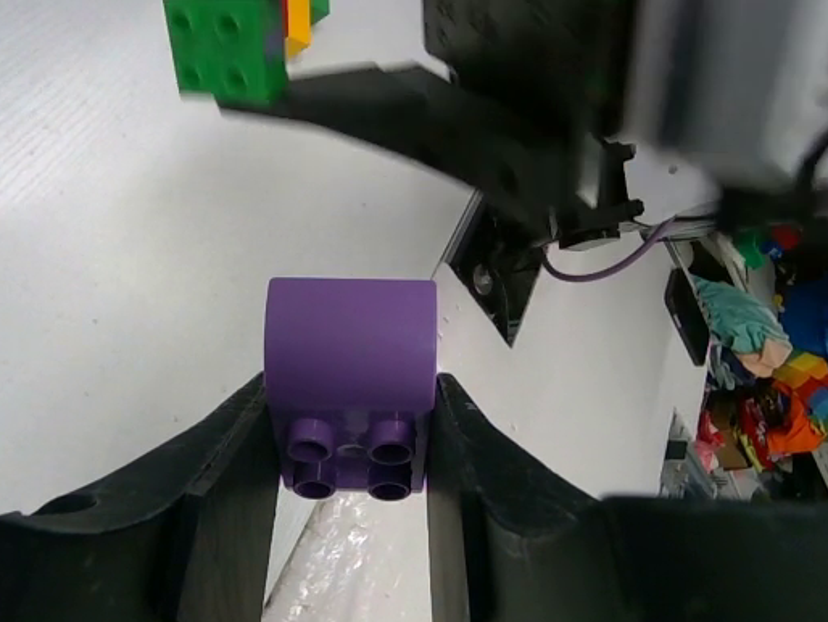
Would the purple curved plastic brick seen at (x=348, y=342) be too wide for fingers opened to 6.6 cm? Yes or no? no
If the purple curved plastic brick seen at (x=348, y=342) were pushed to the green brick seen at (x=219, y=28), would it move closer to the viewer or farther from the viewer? farther
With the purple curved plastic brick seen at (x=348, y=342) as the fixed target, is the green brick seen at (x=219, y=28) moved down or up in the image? down
